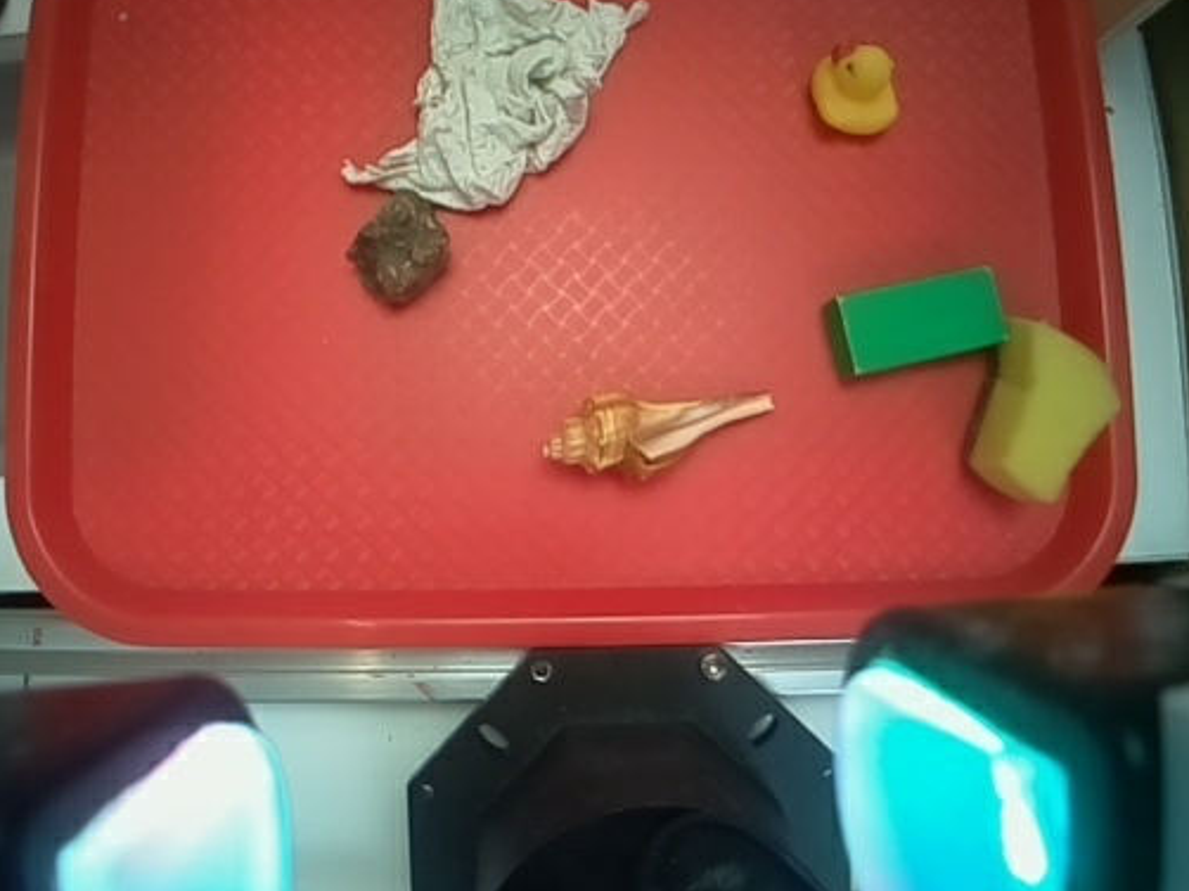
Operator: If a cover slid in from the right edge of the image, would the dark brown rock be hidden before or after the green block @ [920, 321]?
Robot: after
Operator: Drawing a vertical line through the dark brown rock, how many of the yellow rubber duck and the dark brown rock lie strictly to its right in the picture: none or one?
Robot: one
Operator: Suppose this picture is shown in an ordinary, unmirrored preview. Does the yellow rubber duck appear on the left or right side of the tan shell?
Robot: right
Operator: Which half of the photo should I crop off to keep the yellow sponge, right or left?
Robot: left
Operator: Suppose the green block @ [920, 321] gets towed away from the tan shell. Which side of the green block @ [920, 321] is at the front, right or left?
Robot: right
